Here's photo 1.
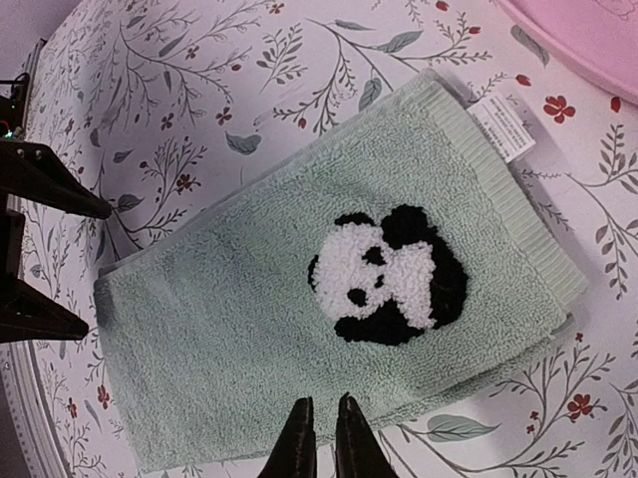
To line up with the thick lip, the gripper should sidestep right.
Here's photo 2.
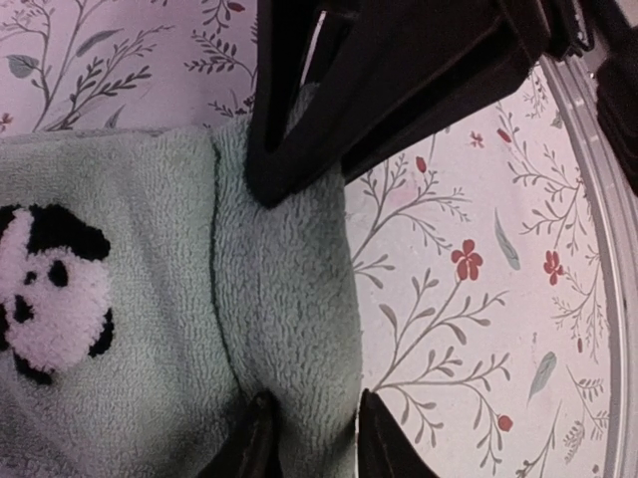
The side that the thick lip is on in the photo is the right.
